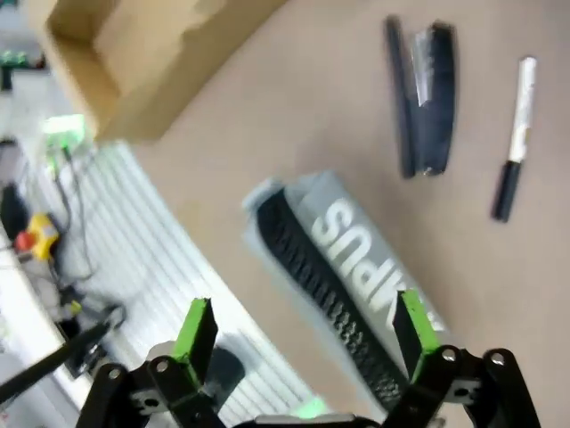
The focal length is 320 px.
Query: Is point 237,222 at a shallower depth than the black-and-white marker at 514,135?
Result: no
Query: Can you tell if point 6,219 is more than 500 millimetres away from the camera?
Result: yes
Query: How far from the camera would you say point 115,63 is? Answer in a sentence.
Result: It's about 313 millimetres away.
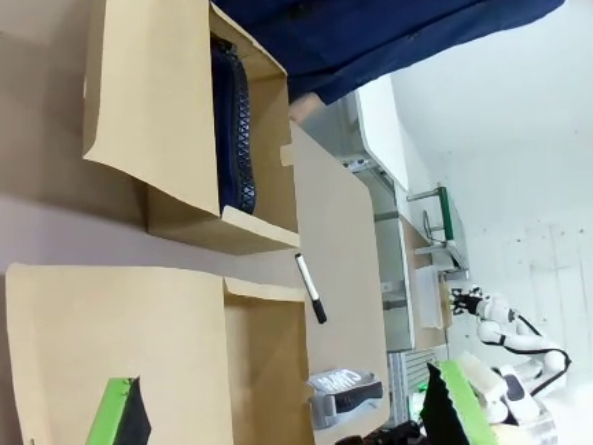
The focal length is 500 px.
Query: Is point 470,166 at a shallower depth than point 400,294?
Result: no
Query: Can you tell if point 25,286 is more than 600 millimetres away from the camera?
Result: no
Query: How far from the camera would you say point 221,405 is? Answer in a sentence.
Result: It's about 390 millimetres away.
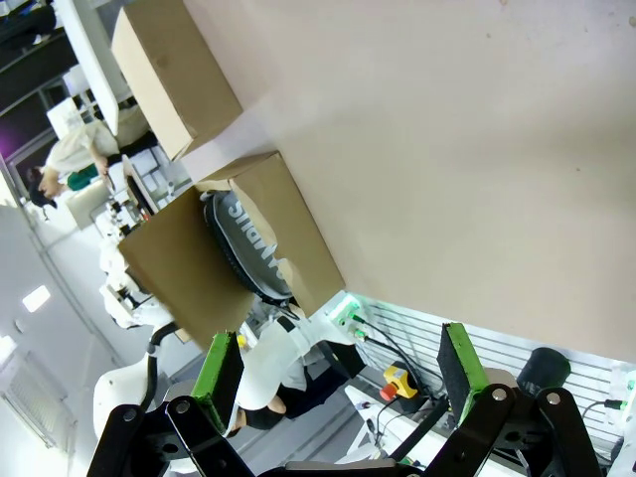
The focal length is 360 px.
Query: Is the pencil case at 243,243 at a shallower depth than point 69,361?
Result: yes
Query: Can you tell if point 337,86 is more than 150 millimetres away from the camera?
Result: yes
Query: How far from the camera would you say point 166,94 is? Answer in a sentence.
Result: It's about 432 millimetres away.
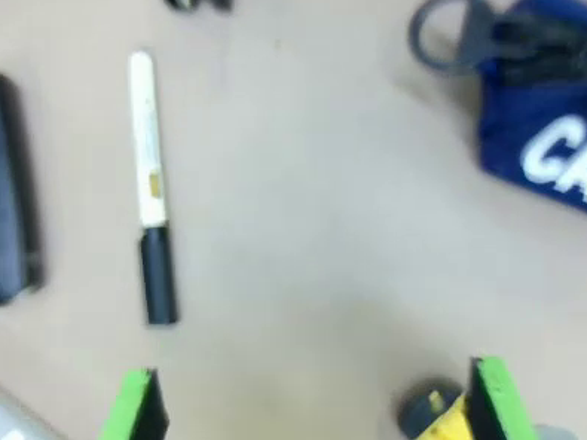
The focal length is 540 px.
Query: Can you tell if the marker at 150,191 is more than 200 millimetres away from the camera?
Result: yes
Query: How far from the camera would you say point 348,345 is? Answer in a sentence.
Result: It's about 258 millimetres away.
